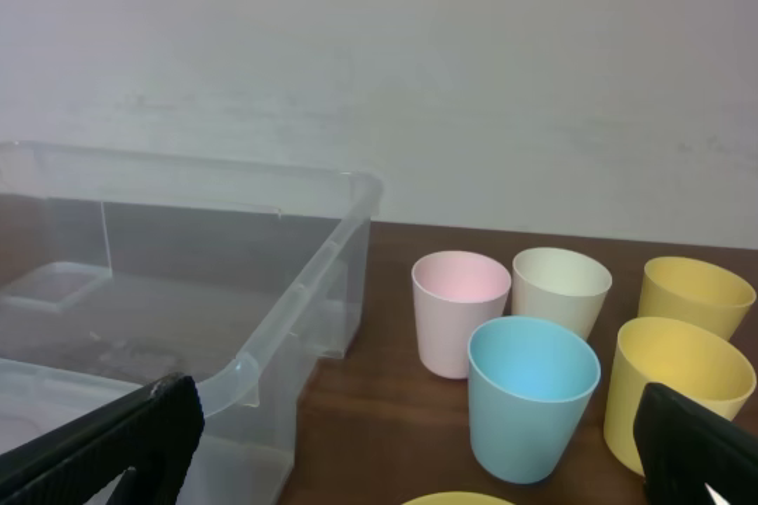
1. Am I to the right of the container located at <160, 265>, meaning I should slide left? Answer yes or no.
yes
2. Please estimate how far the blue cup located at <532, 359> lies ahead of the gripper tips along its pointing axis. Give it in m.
Looks like 0.181 metres.
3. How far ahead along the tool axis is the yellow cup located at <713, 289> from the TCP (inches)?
About 10.2 inches, forward only.
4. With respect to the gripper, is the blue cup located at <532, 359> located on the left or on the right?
Right, that's it.
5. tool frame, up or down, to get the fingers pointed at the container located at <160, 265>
To aim directly at the container located at <160, 265>, the end effector must shift, in its own frame, down.
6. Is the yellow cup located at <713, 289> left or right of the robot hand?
Hmm, right.
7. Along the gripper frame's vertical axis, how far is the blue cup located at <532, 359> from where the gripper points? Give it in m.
The up/down move of the end effector in its own frame that lines it up with the blue cup located at <532, 359> is 0.126 metres down.
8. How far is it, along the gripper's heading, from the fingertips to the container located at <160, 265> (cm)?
Around 32.4 centimetres forward.
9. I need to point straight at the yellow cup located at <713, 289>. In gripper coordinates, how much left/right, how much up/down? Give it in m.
Move the gripper 0.250 metres right and 0.114 metres down.
